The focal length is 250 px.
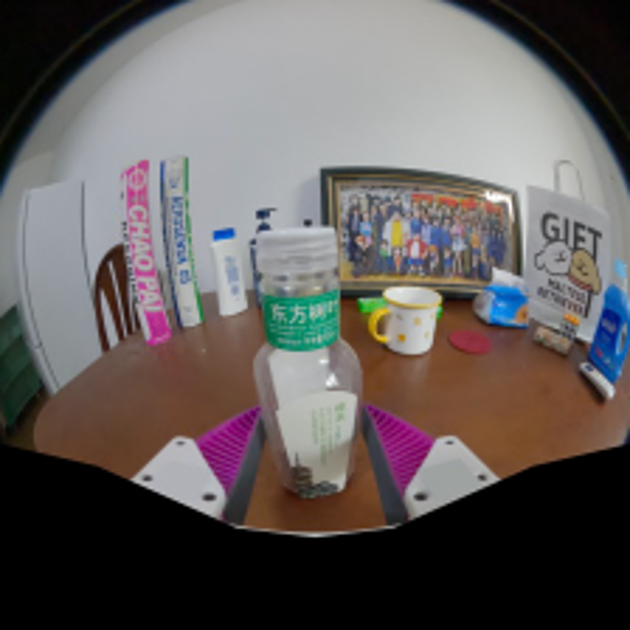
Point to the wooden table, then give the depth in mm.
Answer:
[170, 395], 290 mm

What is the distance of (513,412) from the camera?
0.214 meters

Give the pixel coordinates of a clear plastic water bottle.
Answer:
[305,381]

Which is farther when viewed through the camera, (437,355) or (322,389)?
(437,355)

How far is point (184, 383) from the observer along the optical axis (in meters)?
0.316

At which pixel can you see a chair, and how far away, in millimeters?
[113, 296], 744 millimeters

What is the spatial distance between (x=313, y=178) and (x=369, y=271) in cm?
30.6

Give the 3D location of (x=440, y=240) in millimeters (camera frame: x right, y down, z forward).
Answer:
(323, -191, 564)

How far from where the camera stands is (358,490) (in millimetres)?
169

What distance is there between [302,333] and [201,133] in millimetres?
847

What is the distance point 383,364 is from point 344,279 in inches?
12.58

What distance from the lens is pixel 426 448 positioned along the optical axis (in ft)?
0.296

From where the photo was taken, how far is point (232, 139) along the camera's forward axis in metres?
0.583

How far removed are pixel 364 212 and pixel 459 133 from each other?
444mm

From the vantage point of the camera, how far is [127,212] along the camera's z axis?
0.328 meters

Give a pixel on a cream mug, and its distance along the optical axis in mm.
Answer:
(409,322), 347 mm

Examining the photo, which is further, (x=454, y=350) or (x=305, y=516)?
(x=454, y=350)

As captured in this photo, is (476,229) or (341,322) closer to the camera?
(341,322)

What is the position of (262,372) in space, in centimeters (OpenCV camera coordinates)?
(-2.8, 3.1, 12.3)

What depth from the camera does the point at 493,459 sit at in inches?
6.39

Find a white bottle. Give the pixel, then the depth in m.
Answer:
[229, 271], 0.525 m

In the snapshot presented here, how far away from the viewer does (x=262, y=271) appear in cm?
11.6
